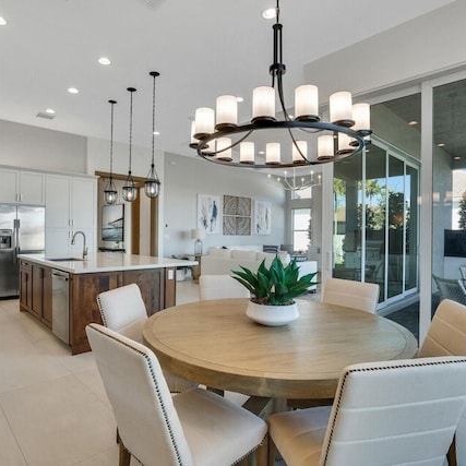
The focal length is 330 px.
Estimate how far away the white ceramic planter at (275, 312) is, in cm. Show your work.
Endpoints: (245, 313), (299, 315)
Physical span ≈ 27.4 cm
Span in pixels = √((299 - 245)² + (315 - 313)²) = 54 px
Distance from the camera = focal length × physical span / span in pixels = 330 × 27.4 / 54 = 167.4 cm
